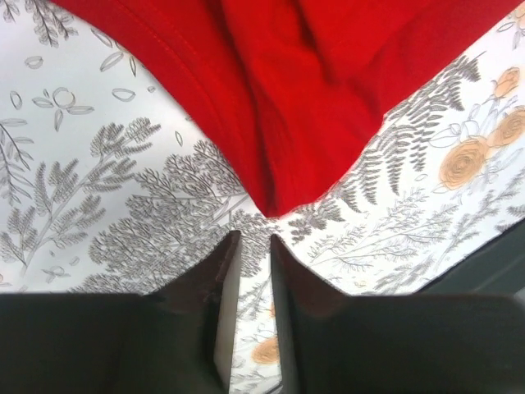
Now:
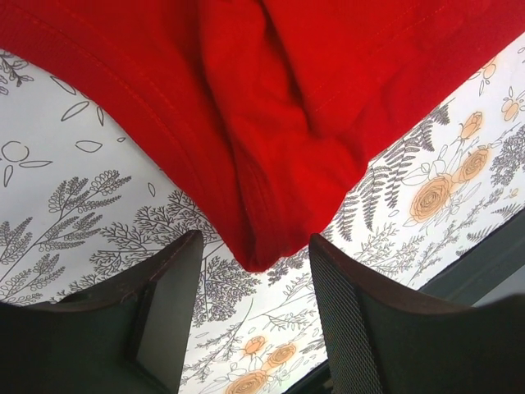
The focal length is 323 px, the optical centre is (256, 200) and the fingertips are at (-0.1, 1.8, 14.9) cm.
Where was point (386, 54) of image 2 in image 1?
out of view
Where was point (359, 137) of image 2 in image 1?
[374, 86]
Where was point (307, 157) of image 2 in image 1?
[322, 105]
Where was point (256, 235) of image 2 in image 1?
[276, 184]
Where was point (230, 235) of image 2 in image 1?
[249, 182]
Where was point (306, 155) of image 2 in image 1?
[321, 103]
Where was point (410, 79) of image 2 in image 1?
[429, 26]
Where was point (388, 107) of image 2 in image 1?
[406, 56]
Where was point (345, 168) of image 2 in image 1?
[361, 118]
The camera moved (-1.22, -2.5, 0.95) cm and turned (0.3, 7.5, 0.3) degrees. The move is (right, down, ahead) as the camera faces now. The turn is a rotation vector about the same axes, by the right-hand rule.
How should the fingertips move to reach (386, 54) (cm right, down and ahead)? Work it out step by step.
Match in image 1: out of view, so can't triangulate
Depth by eye: about 13.7 cm
Right of the camera = (x - centre x) * depth / focal length = (386 - 256) * 13.7 / 323 = 5.5 cm
Down from the camera = (y - centre y) * depth / focal length = (54 - 200) * 13.7 / 323 = -6.2 cm
Offset = (right, down, depth) - fingertips = (5.5, -6.2, 13.7) - (-0.1, 1.8, 14.9) = (5.6, -8.0, -1.2) cm
Would closing now pinch that exact spot? no
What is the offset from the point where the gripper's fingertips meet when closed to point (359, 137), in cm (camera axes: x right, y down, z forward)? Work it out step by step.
Match in image 1: (374, 86)
Lens distortion: small
Corrected for the turn = (374, 86) rotated by (-0.3, -7.5, -0.3) degrees = (327, 92)
Disparity in y = 92 - 137 = -45 px
Pixels from centre = 92 - 200 = -108 px
Depth = (focal length * move down - pixels from centre * move ahead) / disparity = (323 * (-2.5) - (-108) * 0.95) / (-45) = (-807.5 - (-102.6)) / (-45) = -704.9 / (-45) = 15.7 cm
Right of the camera = (x - centre x) * depth / focal length = (359 - 256) * 15.7 / 323 = 5.0 cm
Down from the camera = (y - centre y) * depth / focal length = (137 - 200) * 15.7 / 323 = -3.1 cm
Offset = (right, down, depth) - fingertips = (5.0, -3.1, 15.7) - (-0.1, 1.8, 14.9) = (5.1, -4.9, 0.8) cm
Would closing now pinch that exact spot? no
